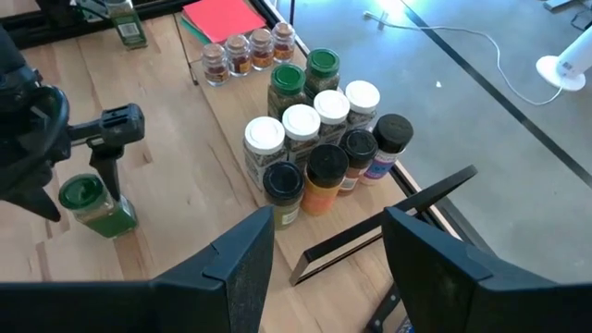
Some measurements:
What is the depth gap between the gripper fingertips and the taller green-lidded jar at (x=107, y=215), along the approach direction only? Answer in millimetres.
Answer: ~215 millimetres
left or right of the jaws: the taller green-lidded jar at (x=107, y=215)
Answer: left
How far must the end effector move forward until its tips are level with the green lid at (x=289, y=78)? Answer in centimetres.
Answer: ~30.1 centimetres
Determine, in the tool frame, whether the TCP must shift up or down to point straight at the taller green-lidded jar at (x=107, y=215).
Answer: down
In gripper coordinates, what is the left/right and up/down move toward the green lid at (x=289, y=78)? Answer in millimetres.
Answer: 27 millimetres left / 28 millimetres up
